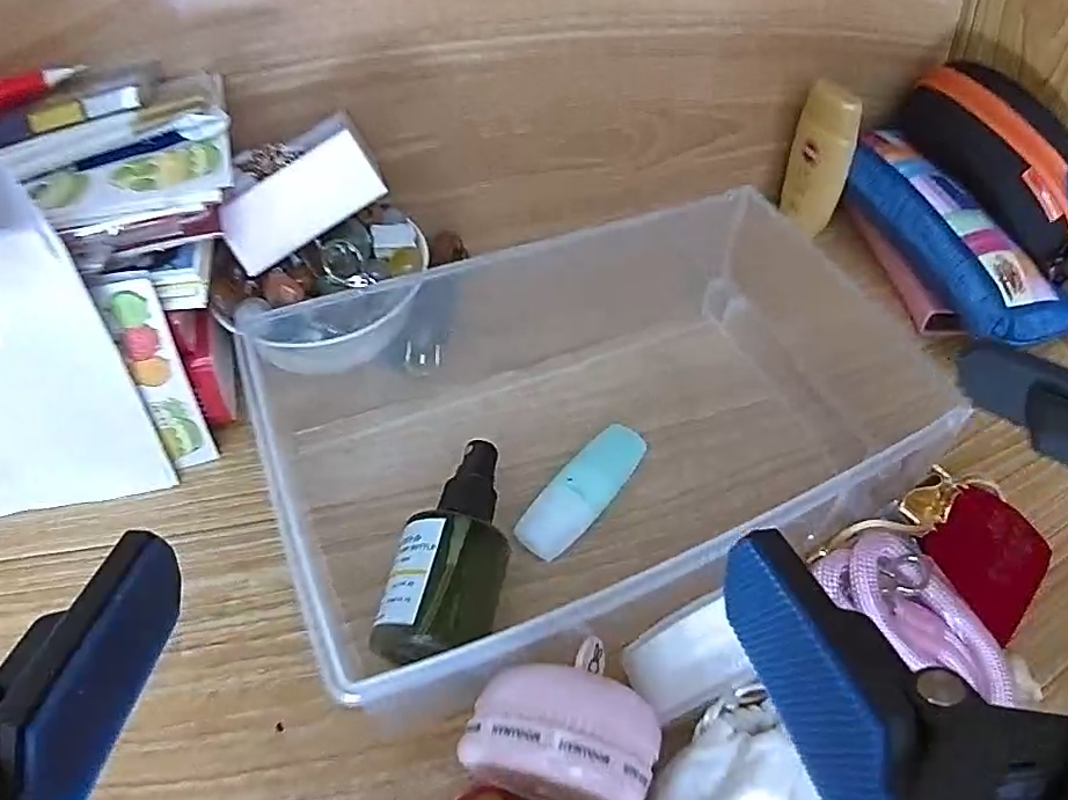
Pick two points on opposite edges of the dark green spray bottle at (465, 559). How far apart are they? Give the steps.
Actual size ≈ 3.9 cm
Edges: (399, 539), (504, 572)
Apparent size = √((504 − 399)² + (572 − 539)²) = 110 px
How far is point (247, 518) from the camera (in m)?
0.297
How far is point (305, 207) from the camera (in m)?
0.293
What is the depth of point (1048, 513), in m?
0.269
